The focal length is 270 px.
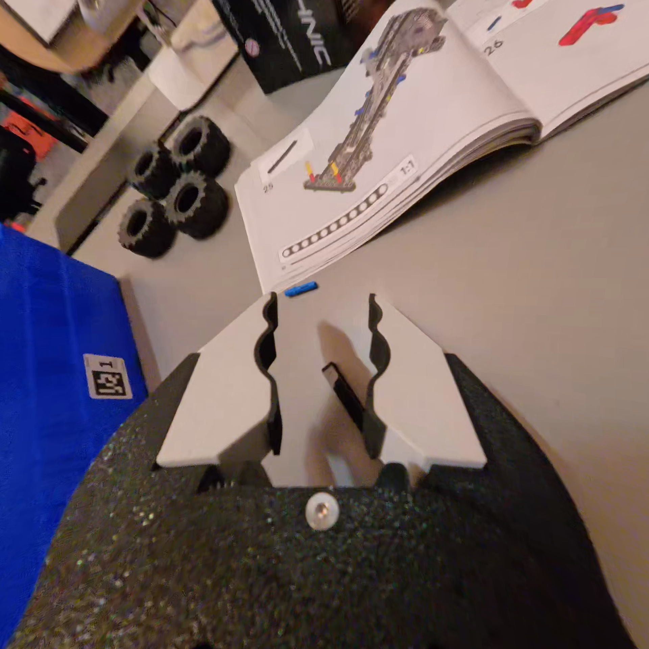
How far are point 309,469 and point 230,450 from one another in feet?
0.379

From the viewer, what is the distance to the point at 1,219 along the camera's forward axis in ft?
4.815

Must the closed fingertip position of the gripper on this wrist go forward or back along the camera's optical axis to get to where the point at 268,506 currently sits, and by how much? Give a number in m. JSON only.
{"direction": "back", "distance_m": 0.102}

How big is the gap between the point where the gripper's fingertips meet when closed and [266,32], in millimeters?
225

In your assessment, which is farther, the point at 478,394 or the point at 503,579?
the point at 478,394

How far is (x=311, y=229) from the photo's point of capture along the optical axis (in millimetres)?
201

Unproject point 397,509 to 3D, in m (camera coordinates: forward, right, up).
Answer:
(0.050, 0.013, -0.034)

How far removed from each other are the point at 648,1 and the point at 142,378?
40.4cm

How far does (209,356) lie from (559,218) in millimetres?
176

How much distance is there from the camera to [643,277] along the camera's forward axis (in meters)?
0.119

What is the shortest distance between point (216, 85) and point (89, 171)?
0.798 feet

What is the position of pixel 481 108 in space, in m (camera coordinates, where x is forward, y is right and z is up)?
(0.138, 0.079, 0.109)

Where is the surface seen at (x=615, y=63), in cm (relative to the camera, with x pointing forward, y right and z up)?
(13.8, 14.7, 13.2)

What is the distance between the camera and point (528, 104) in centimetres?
14.9

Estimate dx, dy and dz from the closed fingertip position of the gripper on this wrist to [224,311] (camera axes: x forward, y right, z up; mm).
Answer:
(69, -81, -4)

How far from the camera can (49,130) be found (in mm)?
1326

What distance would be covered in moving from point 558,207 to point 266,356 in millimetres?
162

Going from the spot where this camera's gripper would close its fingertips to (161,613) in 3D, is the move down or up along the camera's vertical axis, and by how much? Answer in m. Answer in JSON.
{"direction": "down", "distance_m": 0.056}

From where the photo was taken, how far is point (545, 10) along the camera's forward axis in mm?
160

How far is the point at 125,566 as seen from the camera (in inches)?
1.71

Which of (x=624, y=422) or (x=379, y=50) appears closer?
(x=624, y=422)

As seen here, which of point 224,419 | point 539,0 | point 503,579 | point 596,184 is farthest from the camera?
point 539,0

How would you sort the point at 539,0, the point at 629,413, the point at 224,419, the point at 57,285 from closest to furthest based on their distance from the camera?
the point at 224,419 → the point at 629,413 → the point at 539,0 → the point at 57,285

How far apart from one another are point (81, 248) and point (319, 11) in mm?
369

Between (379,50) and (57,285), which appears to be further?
(57,285)

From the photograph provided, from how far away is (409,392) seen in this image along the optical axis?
0.079 m

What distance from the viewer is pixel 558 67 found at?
147mm
